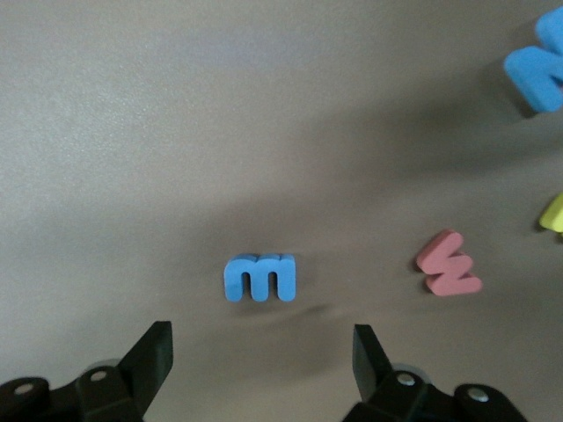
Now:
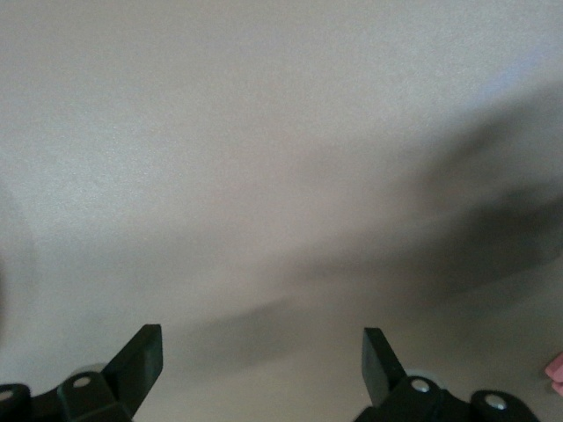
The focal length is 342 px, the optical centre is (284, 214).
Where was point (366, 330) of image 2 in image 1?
on the gripper
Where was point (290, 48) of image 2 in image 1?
out of view
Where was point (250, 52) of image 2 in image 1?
out of view
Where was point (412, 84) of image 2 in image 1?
out of view
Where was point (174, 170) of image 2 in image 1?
out of view
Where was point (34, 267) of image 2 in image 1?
out of view
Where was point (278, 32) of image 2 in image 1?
out of view
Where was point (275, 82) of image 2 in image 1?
out of view
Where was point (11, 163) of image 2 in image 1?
out of view
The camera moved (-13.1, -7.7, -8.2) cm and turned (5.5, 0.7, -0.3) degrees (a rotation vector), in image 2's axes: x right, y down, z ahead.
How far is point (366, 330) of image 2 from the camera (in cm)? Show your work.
Match in image 1: it moves with the camera, so can't triangulate
Estimated depth ≈ 14.6 cm
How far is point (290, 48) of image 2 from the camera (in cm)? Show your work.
Match in image 1: out of view, so can't triangulate
Estimated depth ≈ 22.0 cm
